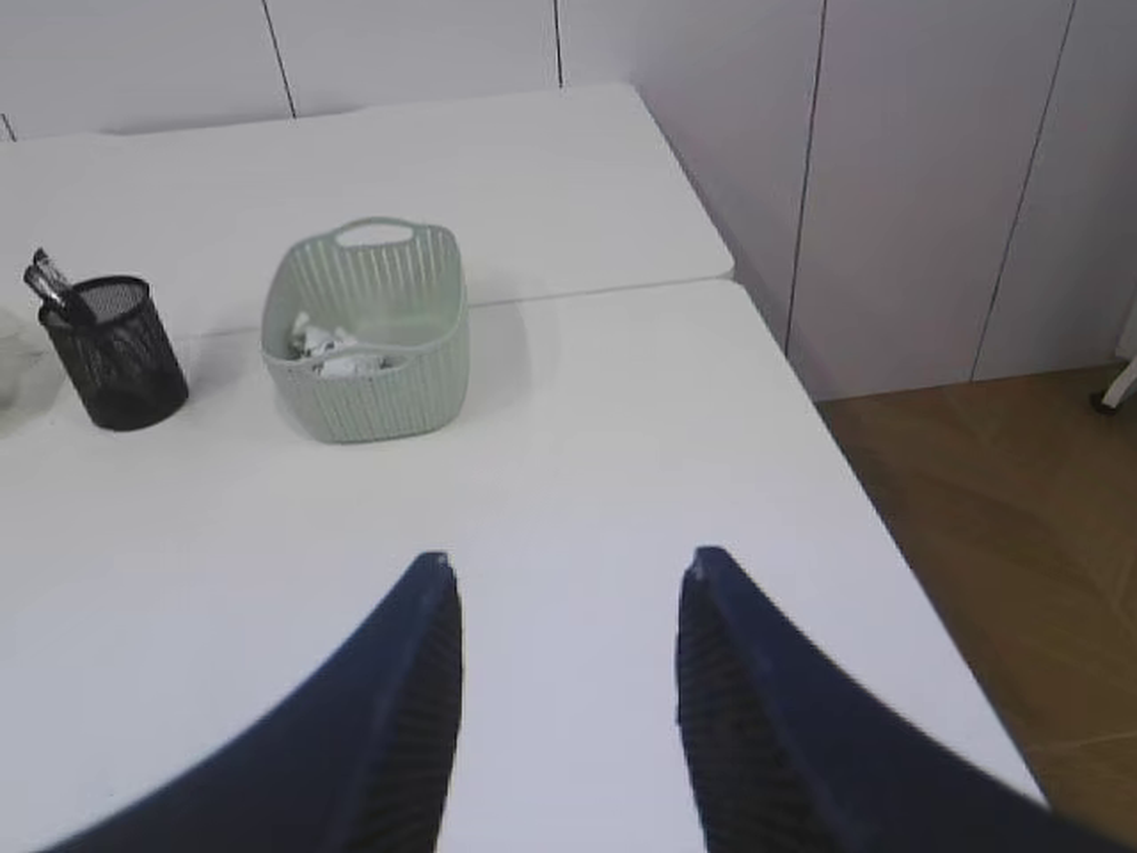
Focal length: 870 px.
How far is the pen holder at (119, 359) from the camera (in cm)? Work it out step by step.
Physical size ≈ 12.6 cm
Edge pixels: (83, 283), (155, 422)
Size in the image = √((155 − 83)² + (422 − 283)²) = 157 px
Distance from the camera = focal length × physical size ÷ size in the image = 870 × 12.6 ÷ 157 = 69.8 cm
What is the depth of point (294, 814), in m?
0.064
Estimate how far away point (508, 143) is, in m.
1.148
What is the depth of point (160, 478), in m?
0.669
